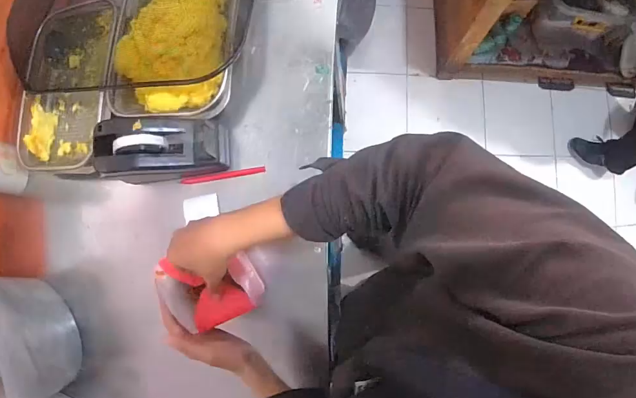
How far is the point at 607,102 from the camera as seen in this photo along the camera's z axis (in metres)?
1.301

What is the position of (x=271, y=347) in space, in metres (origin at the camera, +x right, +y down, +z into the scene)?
(-0.078, 0.225, 0.572)

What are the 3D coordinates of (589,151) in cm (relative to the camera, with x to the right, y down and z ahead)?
(104.0, -15.4, 125.9)

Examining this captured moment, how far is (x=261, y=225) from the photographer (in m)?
0.371

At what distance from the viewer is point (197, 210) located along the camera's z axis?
574 mm

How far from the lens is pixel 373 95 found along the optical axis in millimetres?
1432

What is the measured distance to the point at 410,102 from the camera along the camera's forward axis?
1412 mm

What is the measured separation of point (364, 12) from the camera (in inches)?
47.77

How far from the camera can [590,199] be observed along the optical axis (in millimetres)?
1309

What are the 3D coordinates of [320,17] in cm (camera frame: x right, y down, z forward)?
(-0.3, -28.3, 57.9)

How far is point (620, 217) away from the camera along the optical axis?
131.6 centimetres

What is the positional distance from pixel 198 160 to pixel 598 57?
1451 mm

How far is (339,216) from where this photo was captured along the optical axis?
1.112ft
